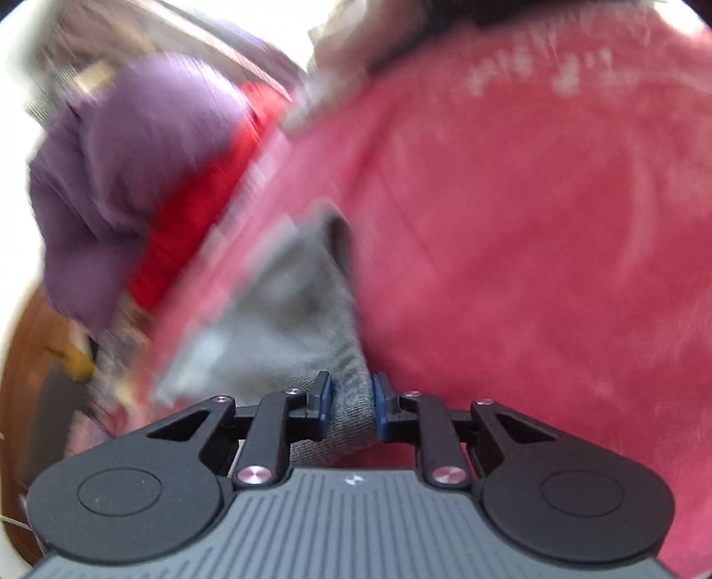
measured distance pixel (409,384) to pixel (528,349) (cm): 6.4
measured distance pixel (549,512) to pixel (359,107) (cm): 44.4
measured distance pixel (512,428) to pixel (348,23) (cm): 48.1
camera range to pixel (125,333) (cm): 77.2
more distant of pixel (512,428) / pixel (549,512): pixel (512,428)
